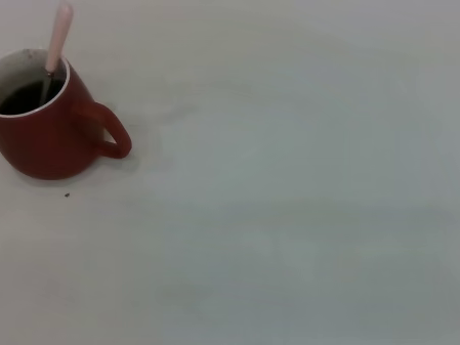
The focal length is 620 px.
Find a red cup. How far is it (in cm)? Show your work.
Position in the image: (43, 139)
Endpoints: (5, 157), (84, 87)
Span in pixels = sqrt((84 - 5)**2 + (157 - 87)**2) = 106 px
True span ~ 9.7 cm
Distance = focal length * true span / span in pixels = 620 * 9.7 / 106 = 56.7 cm
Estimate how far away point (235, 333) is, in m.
0.503
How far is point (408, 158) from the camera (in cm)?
58.8
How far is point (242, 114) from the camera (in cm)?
61.7
